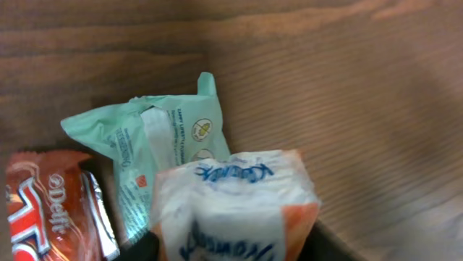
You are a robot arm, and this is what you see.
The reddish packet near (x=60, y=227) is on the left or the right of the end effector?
left
